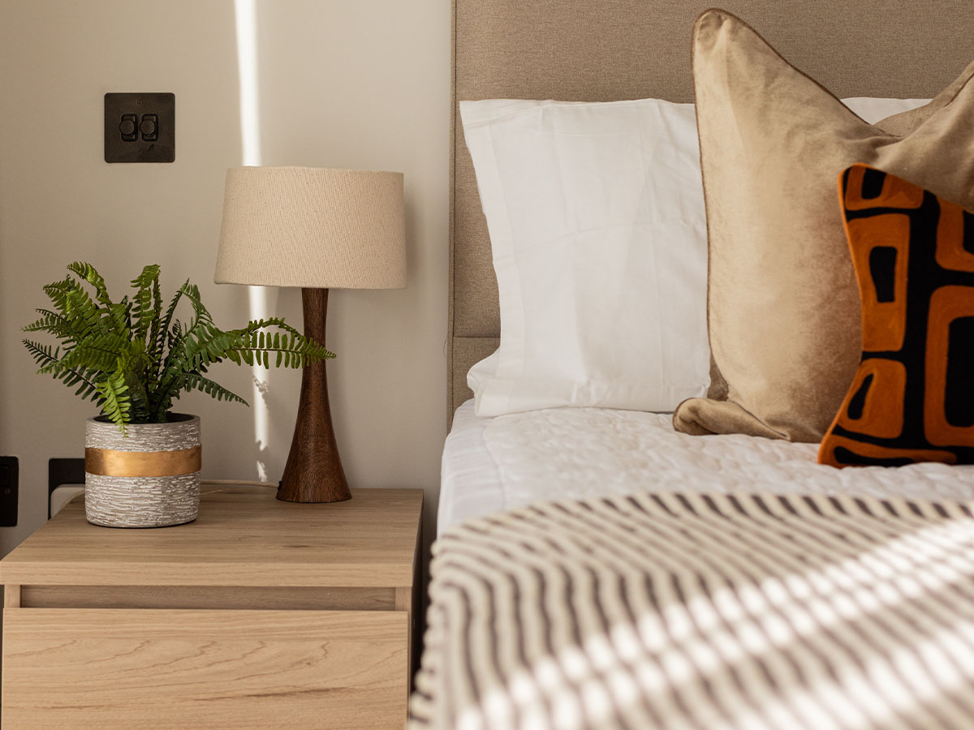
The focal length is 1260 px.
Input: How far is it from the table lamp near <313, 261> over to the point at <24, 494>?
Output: 0.62 m
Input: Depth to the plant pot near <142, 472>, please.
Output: 1.49 m
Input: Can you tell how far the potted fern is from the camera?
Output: 1.53 m
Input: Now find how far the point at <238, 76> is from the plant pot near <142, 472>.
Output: 0.61 m
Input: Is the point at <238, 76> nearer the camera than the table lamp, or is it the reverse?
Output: the table lamp
